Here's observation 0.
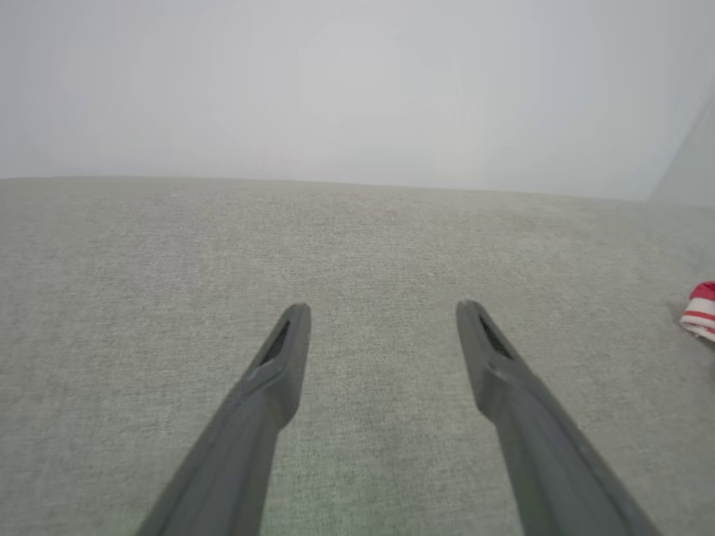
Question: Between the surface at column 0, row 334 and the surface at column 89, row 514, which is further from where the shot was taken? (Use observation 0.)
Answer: the surface at column 0, row 334

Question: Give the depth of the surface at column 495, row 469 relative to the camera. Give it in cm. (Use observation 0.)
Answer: about 14.7 centimetres

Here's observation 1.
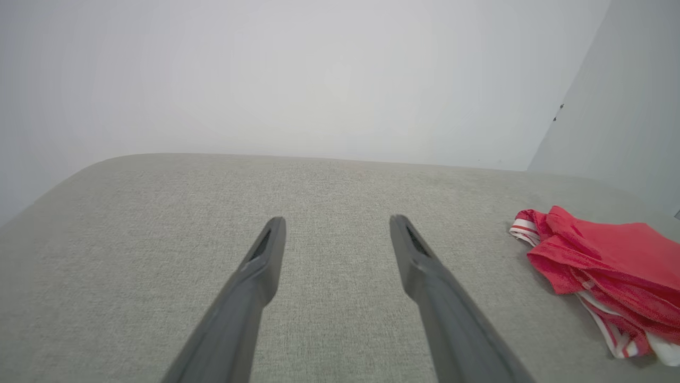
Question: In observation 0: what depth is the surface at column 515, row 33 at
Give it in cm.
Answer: about 44.9 centimetres

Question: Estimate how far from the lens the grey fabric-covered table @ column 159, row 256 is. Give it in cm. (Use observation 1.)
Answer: about 24.6 centimetres

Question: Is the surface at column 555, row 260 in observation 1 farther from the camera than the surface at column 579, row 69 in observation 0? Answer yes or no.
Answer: no

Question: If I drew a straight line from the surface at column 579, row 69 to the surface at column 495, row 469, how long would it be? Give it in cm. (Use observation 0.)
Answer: about 56.8 centimetres

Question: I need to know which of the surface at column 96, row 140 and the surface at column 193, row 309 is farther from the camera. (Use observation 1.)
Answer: the surface at column 96, row 140

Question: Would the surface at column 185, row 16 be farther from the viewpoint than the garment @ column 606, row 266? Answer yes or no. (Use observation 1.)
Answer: yes

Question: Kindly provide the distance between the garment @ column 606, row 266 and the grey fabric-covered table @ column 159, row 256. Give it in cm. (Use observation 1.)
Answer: about 40.9 centimetres

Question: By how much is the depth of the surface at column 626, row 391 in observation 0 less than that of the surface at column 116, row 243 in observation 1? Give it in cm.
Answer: 7.9 centimetres

